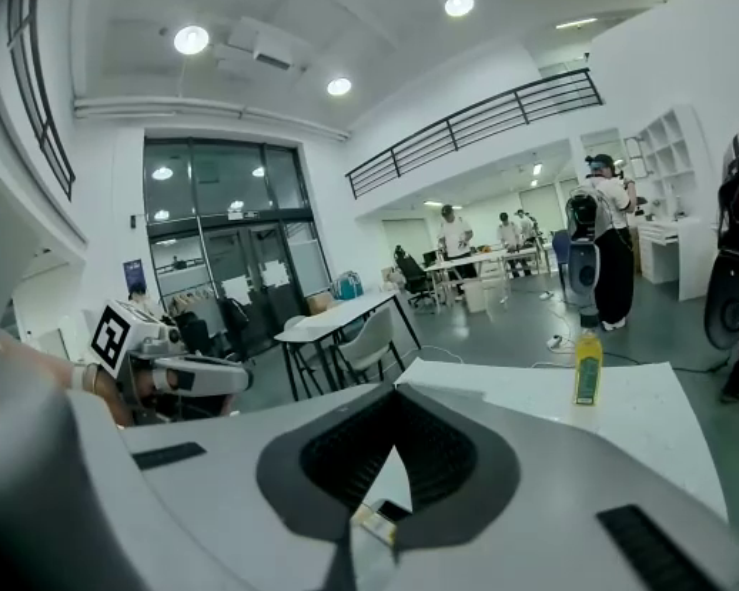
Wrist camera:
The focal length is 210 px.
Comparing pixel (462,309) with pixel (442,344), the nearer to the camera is pixel (442,344).
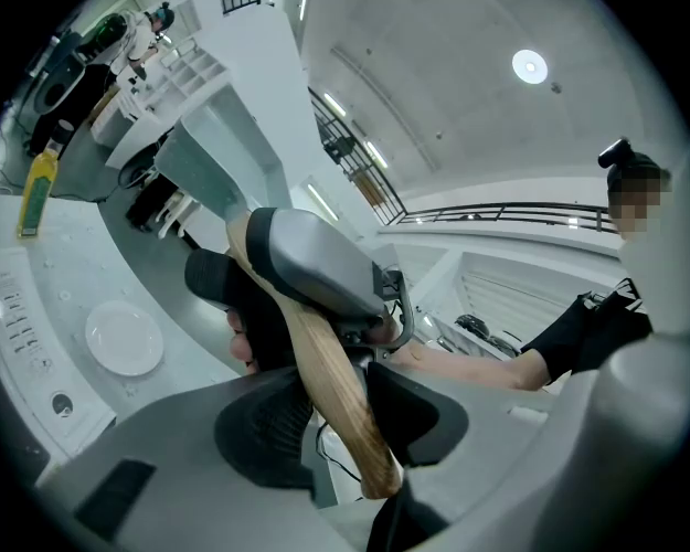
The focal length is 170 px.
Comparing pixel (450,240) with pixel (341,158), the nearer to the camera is pixel (450,240).
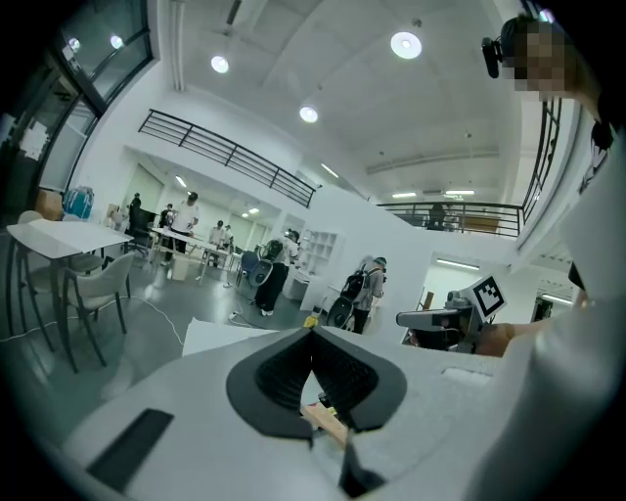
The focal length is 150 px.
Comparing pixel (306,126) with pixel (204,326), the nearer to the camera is pixel (204,326).
